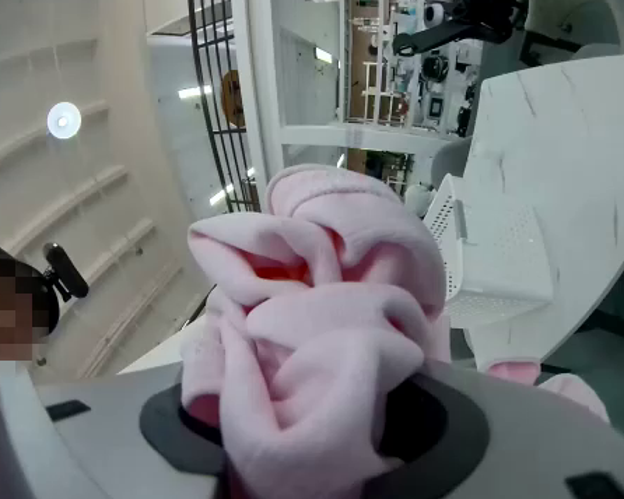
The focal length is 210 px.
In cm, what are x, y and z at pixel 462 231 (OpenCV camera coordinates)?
(25.3, -3.0, 31.1)

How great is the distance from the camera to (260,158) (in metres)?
2.879

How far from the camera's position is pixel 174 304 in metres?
5.758

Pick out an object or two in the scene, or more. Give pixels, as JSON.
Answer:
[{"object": "pink garment", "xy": [316, 351]}]

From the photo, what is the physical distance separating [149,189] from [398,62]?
5.640 meters

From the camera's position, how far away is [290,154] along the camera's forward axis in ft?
10.221

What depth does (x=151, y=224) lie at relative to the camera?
4.755 meters

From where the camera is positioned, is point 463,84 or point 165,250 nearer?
point 463,84

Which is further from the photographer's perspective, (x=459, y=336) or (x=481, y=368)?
(x=459, y=336)

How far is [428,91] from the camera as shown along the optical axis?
1.990 meters

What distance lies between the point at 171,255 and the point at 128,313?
2.063m

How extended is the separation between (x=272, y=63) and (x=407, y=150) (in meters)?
1.956

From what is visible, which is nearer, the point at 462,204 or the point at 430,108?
the point at 462,204

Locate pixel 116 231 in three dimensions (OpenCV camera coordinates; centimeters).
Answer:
(-459.1, -41.1, 392.7)

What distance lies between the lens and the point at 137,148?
12.118ft

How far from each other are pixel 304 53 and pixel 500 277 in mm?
4513

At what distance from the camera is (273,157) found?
2917 millimetres

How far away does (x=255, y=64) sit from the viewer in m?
2.040
